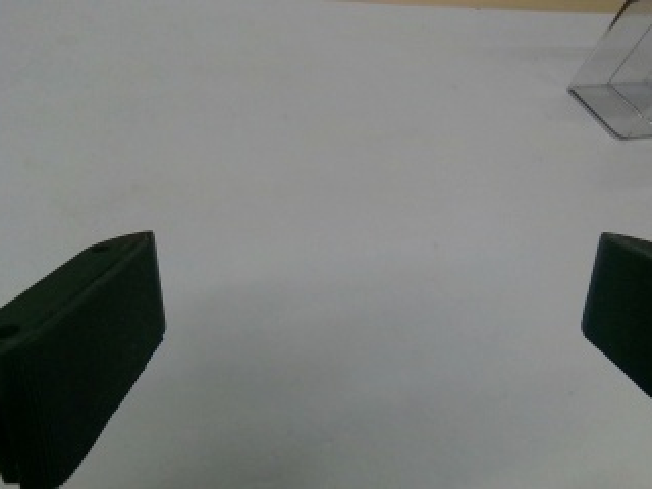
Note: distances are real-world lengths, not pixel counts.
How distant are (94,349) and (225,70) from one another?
21.6 centimetres

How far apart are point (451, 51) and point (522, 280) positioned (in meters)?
0.19

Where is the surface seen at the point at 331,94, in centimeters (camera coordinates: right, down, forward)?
(0.3, -8.6, 25.6)

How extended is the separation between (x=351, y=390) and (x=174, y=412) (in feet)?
0.19

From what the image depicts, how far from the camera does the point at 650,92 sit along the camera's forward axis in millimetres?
299

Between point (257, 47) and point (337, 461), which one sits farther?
point (257, 47)

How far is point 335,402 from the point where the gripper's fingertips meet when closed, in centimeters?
6.1

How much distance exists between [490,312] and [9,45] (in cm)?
27.0

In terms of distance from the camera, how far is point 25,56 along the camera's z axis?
0.23 m

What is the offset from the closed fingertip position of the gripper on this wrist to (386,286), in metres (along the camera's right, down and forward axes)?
(0.011, 0.010, 0.070)

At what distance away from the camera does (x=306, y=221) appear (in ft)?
0.65

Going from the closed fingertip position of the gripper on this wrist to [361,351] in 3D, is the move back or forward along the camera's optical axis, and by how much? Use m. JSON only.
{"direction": "forward", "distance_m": 0.051}

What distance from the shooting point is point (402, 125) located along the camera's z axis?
0.25m

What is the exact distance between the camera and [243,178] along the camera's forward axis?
8.09 inches

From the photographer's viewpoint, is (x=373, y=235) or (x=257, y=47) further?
(x=257, y=47)

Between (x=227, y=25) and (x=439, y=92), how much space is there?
0.459 feet

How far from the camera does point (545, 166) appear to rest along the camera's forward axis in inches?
9.86

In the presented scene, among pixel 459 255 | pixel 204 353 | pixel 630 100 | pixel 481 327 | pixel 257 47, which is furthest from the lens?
pixel 630 100

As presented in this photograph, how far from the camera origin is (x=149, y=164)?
0.659 feet

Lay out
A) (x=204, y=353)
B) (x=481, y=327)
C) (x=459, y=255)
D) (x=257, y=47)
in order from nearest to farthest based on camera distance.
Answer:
(x=204, y=353) → (x=481, y=327) → (x=459, y=255) → (x=257, y=47)

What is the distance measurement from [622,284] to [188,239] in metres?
0.15

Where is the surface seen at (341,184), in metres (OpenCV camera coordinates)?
(0.008, -0.029, 0.213)

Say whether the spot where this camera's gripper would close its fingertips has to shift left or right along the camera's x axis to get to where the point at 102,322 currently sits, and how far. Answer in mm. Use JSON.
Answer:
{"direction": "left", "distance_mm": 50}

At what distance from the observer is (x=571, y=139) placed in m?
0.27

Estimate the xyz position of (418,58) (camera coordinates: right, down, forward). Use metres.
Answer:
(0.063, -0.126, 0.296)

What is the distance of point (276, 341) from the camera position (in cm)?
16.1

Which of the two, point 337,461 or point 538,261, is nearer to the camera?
point 337,461
